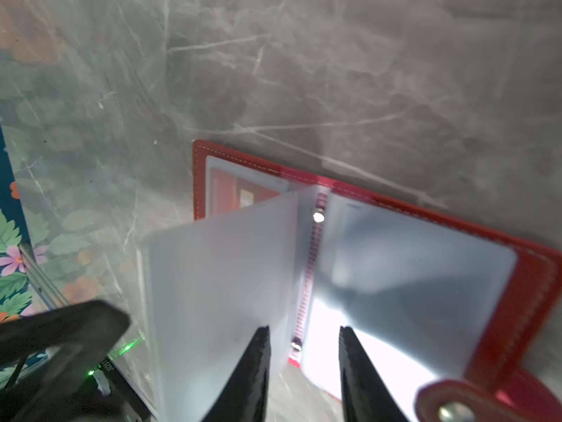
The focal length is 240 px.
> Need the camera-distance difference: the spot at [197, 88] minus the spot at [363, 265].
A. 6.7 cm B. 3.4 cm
B
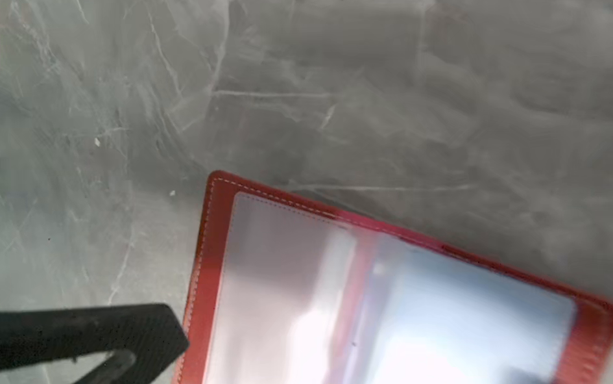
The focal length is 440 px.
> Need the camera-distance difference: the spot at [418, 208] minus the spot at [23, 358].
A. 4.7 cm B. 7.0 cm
B
